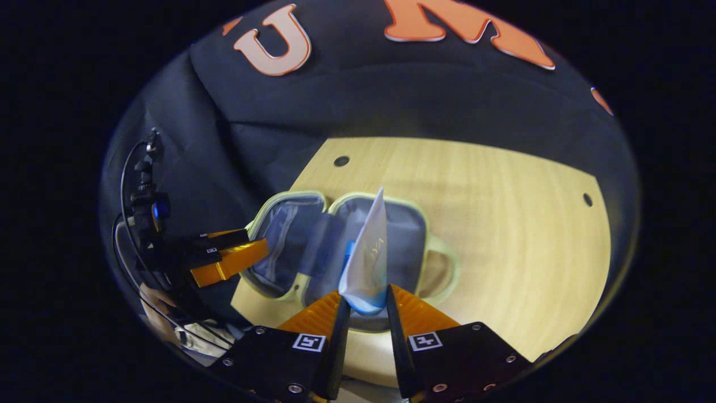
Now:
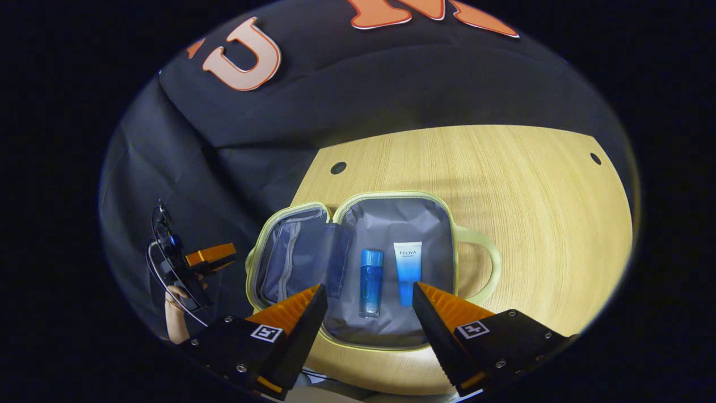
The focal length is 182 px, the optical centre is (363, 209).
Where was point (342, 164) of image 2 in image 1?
[346, 158]
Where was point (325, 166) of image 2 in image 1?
[330, 156]
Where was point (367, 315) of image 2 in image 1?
hidden
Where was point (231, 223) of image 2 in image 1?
[229, 196]
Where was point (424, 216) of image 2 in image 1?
[407, 222]
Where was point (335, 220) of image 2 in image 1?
[330, 211]
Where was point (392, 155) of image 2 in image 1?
[393, 158]
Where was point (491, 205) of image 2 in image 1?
[469, 222]
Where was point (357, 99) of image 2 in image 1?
[373, 103]
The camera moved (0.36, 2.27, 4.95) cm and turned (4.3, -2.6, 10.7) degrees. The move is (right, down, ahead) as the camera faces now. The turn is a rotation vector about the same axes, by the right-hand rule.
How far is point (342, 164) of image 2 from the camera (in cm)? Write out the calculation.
Same point in image 1: (346, 158)
Lens distortion: too large to triangulate
Depth by eye ≈ 54.9 cm
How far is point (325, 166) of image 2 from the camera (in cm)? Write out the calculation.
Same point in image 1: (330, 156)
Lens distortion: too large to triangulate
Depth by eye ≈ 58.3 cm
